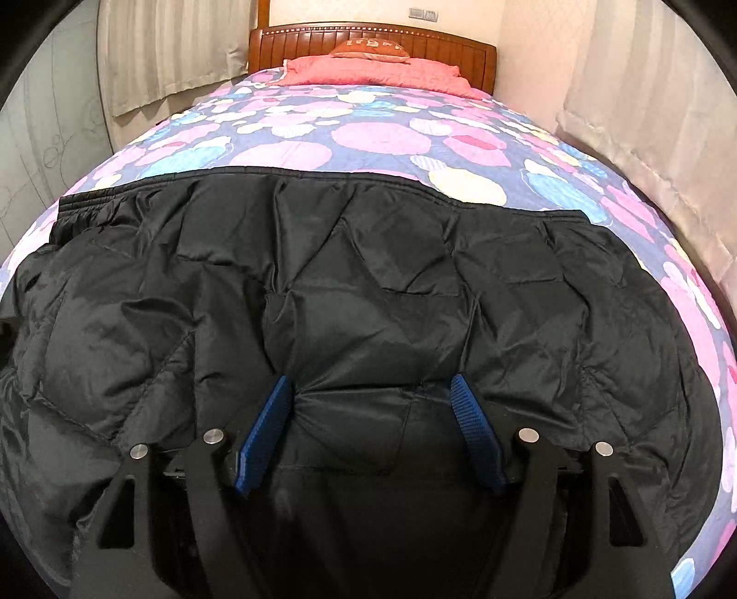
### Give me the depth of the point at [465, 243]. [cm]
The camera is 15.9 centimetres from the point at [465, 243].

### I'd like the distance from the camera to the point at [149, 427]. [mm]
Approximately 82 millimetres.

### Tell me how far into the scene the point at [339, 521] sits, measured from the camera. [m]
About 0.073 metres from the camera.

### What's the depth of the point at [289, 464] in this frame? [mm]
88 millimetres, roughly.

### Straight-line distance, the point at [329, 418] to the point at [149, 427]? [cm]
Around 7.8 centimetres, point to point.

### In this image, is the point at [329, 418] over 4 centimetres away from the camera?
yes

